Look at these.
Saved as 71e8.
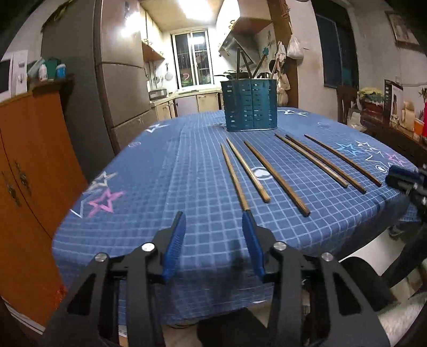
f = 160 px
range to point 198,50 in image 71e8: 2755 millimetres
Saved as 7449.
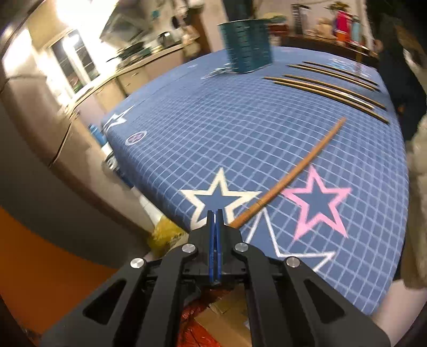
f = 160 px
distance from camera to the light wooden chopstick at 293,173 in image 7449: 141 millimetres
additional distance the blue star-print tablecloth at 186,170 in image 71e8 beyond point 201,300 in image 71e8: 136 millimetres
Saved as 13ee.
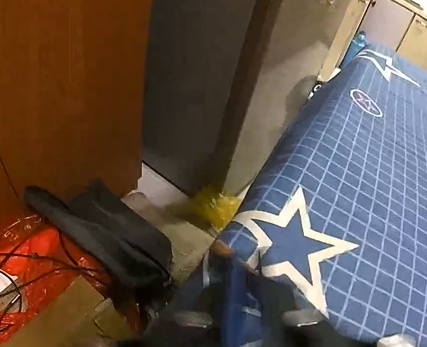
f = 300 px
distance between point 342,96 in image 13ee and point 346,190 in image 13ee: 122 millimetres
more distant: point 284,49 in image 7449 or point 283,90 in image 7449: point 284,49 in image 7449
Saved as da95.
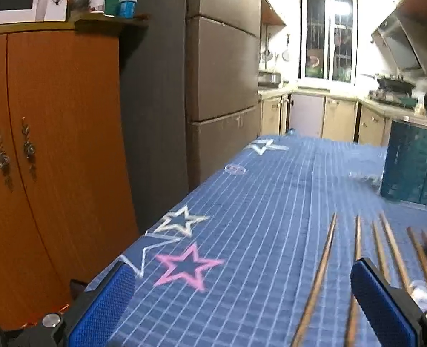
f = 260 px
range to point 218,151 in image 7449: 185 millimetres
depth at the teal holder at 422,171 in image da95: 320 millimetres
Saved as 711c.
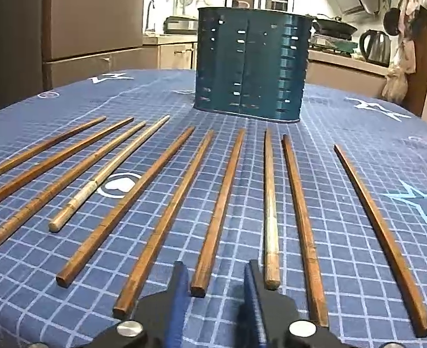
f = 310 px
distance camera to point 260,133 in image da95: 1730 millimetres
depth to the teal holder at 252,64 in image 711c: 363 millimetres
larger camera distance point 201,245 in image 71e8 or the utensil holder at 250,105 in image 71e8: the utensil holder at 250,105 in image 71e8
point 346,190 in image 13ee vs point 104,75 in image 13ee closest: point 346,190 in image 13ee
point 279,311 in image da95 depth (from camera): 192 millimetres
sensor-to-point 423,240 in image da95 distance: 256 millimetres
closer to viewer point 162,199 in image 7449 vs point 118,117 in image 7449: point 162,199 in image 7449
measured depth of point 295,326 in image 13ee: 70 millimetres
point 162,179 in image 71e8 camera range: 251 millimetres
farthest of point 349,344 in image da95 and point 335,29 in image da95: point 335,29 in image da95
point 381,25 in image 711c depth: 1749 millimetres
